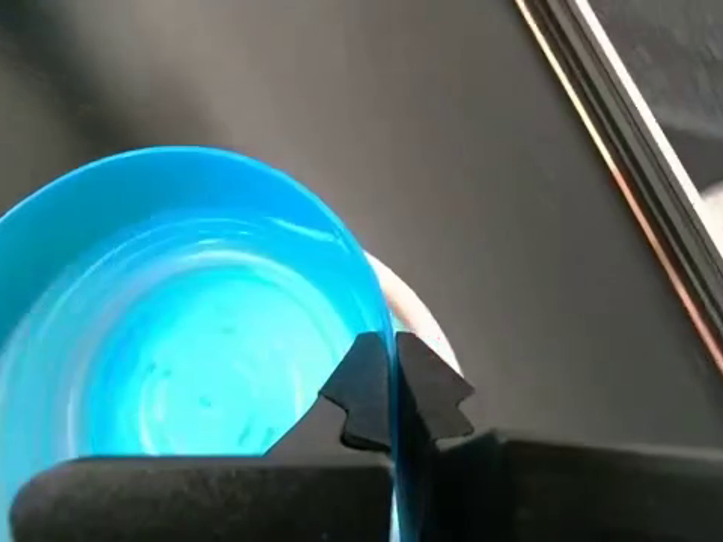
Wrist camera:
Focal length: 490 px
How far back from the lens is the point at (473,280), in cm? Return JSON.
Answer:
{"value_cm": 34.9}
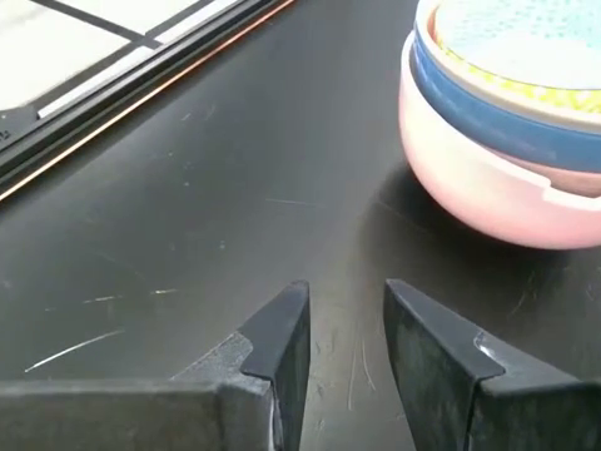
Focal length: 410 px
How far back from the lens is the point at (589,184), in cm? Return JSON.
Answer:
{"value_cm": 17.6}
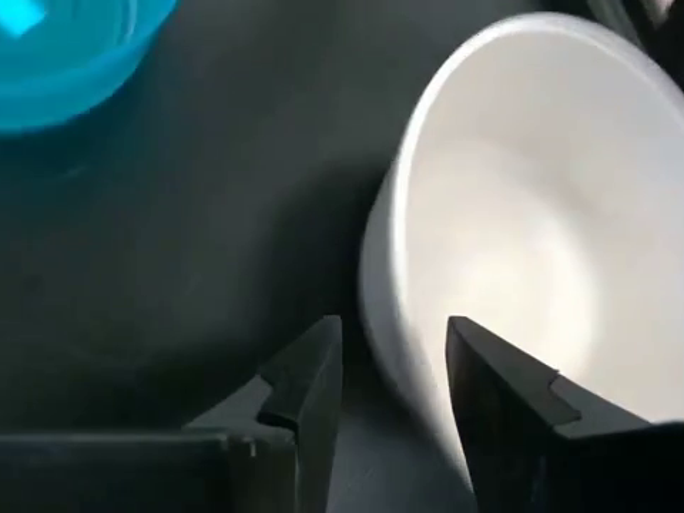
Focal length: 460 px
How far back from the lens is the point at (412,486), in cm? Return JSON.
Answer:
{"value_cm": 18.7}
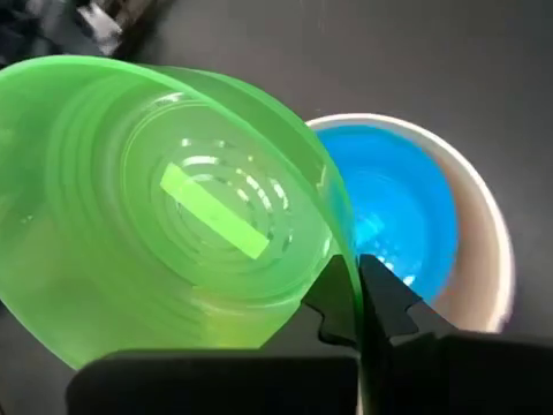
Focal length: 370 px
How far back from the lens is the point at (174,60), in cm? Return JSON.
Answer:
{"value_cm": 50.3}
